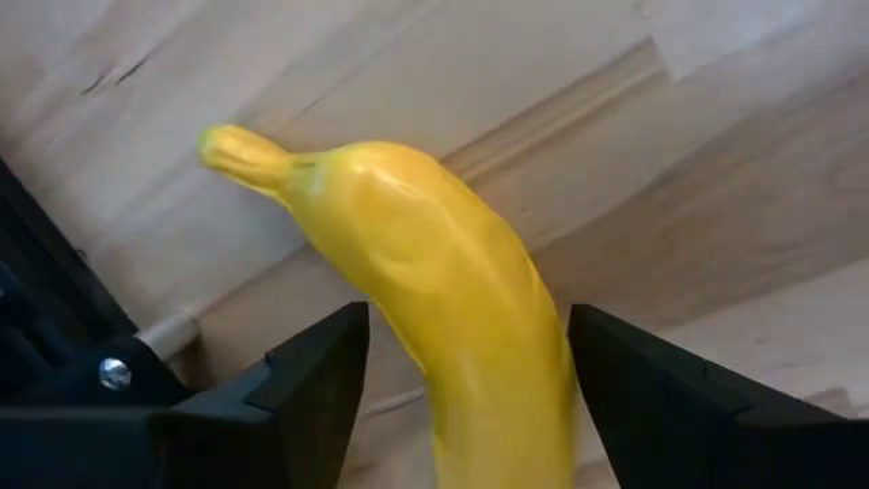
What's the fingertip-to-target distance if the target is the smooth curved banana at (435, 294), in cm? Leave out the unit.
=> 2.0
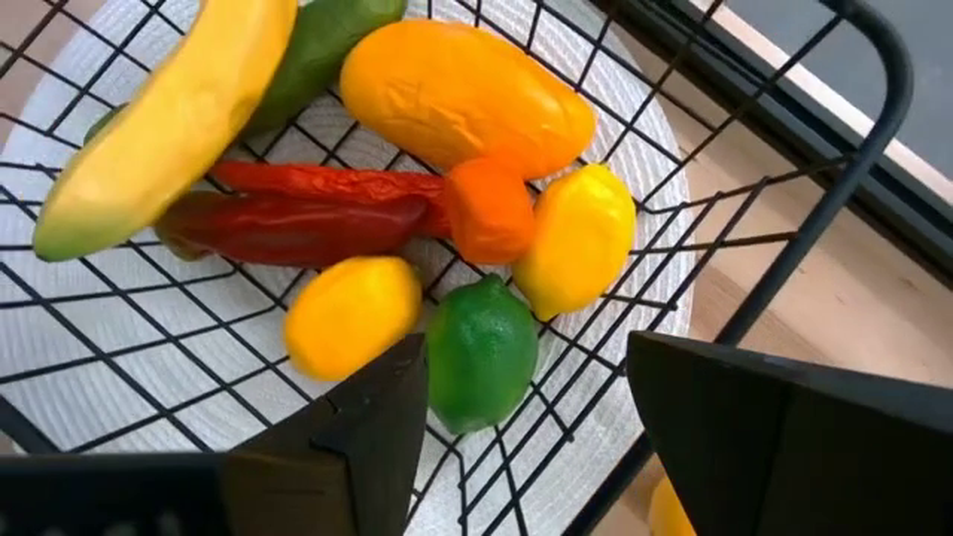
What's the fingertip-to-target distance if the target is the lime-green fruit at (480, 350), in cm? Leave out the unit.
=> 8.8
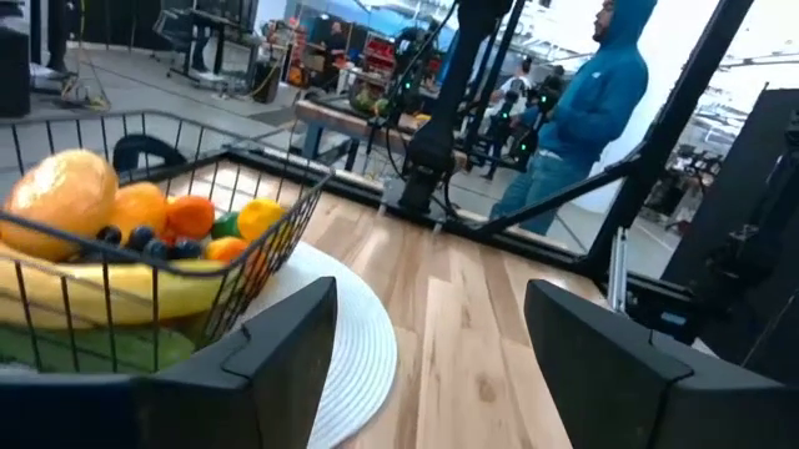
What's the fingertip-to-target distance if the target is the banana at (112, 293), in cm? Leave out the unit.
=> 22.0
